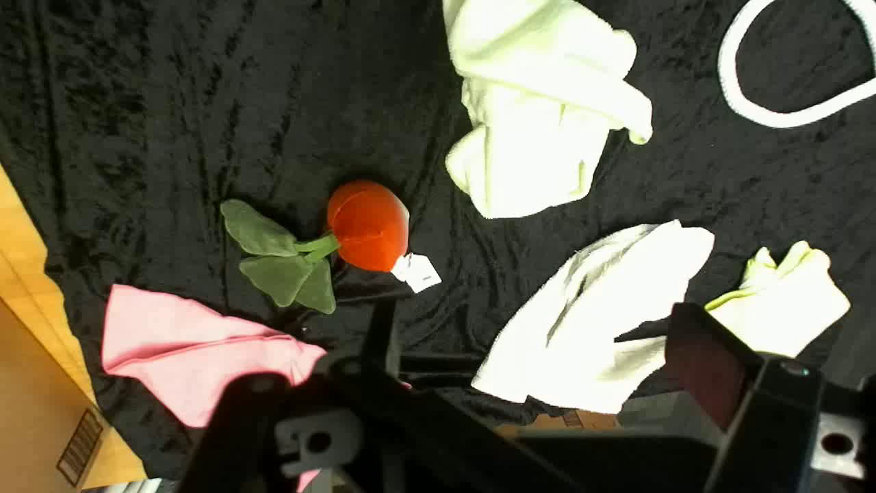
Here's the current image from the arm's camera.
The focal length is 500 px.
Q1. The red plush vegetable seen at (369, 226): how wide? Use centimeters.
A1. Approximately 7.3 centimeters.

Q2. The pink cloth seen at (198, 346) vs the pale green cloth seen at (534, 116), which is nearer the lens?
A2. The pale green cloth.

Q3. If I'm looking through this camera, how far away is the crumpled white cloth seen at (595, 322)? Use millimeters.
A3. Approximately 583 millimeters.

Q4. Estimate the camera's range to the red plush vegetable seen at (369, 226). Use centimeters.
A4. Approximately 43.4 centimeters.

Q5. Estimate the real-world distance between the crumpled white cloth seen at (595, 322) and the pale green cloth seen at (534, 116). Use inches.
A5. Approximately 10.7 inches.

